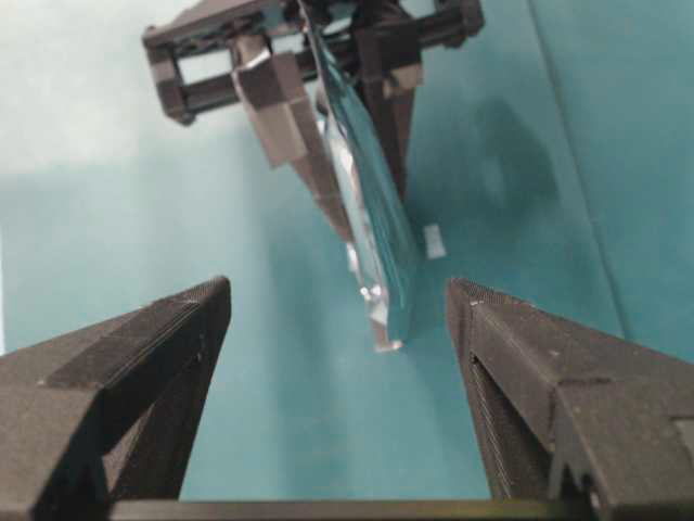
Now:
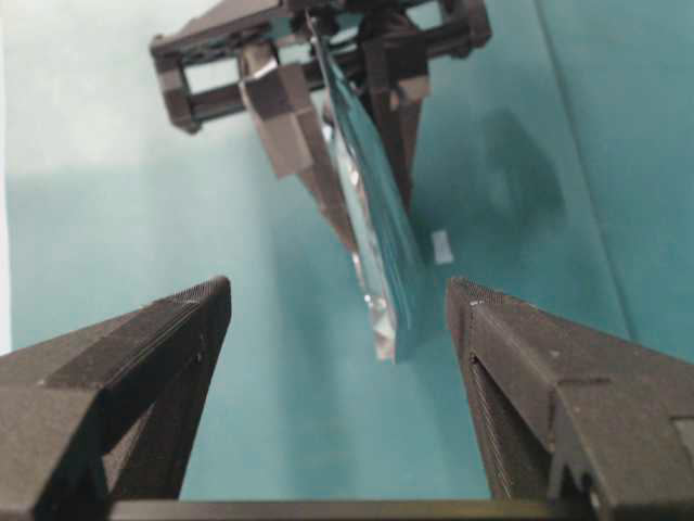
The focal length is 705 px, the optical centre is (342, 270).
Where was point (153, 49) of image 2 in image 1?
[145, 40]
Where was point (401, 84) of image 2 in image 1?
[394, 72]
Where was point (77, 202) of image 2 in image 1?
[69, 199]
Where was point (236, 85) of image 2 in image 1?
[229, 75]
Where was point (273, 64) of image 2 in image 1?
[266, 54]
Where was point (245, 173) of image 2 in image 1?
[238, 167]
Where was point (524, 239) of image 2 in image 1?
[518, 230]
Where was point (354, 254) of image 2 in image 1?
[349, 245]
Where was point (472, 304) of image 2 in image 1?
on the gripper
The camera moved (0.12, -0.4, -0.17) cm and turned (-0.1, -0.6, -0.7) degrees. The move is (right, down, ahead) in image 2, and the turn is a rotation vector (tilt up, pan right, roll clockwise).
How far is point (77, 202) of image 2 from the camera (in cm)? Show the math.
Match in image 1: (69, 199)
Lens distortion: small
Without the rotation = (69, 199) rotated by (0.1, 0.6, 0.7) degrees = (78, 195)
Shift in y = 195 - 202 = -7 px, too small to triangulate
Estimated depth ≈ 41.5 cm
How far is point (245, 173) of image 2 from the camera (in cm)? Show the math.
Match in image 1: (238, 167)
Lens distortion: small
Without the rotation = (238, 167) rotated by (0.1, 0.6, 0.7) degrees = (247, 165)
Shift in y = 165 - 173 = -8 px, too small to triangulate
Estimated depth ≈ 40.7 cm
